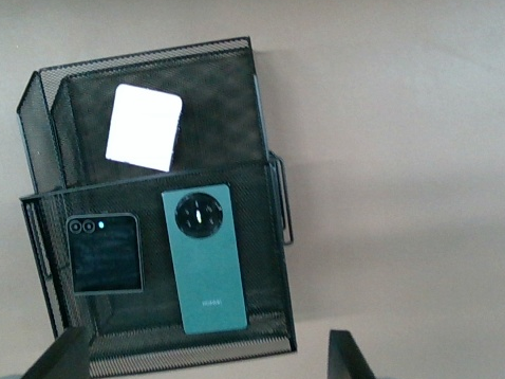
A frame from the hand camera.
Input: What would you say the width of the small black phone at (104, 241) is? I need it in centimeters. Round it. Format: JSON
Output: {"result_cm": 7}
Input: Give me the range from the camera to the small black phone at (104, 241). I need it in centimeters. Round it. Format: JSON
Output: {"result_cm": 41}
